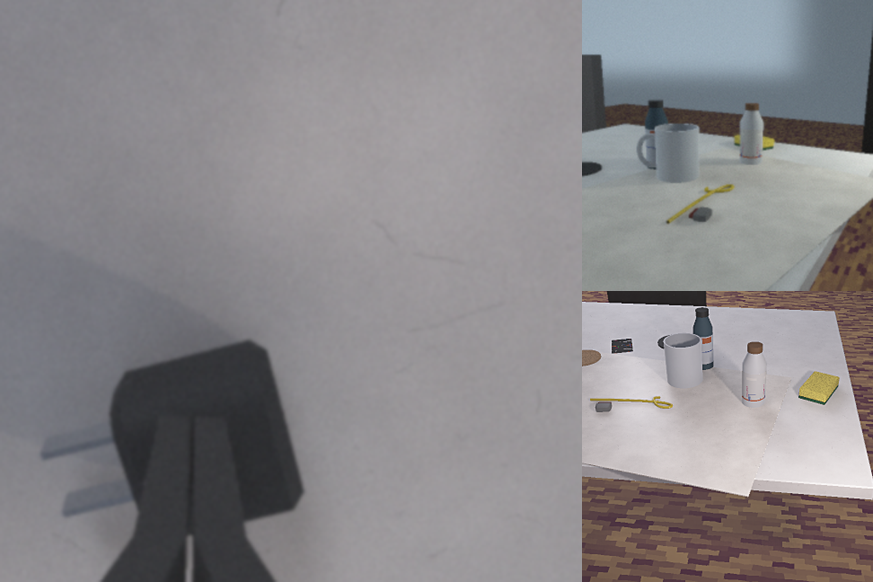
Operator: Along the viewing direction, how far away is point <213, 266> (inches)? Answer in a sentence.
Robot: The depth of point <213, 266> is 5.6 inches.
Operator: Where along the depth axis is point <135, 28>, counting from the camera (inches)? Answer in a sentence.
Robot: Point <135, 28> is at a depth of 5.0 inches.
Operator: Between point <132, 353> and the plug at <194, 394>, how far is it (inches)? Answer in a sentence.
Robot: A straight line from the plug at <194, 394> to point <132, 353> would be 0.9 inches long.
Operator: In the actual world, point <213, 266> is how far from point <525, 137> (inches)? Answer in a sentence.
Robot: The 3D distance between point <213, 266> and point <525, 137> comes to 2.4 inches.
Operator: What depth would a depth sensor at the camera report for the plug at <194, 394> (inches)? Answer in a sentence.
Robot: From the lens, the plug at <194, 394> is about 5.1 inches away.
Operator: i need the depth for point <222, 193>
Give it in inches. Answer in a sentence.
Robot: The picture puts point <222, 193> at a depth of 5.5 inches.
